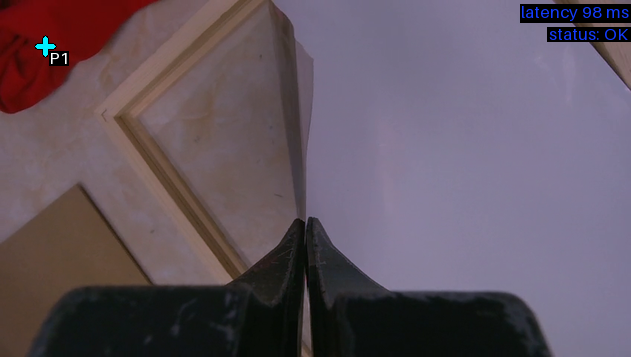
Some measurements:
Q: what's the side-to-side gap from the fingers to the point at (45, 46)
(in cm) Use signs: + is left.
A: +19.7
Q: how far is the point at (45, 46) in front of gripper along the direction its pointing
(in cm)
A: 14.9
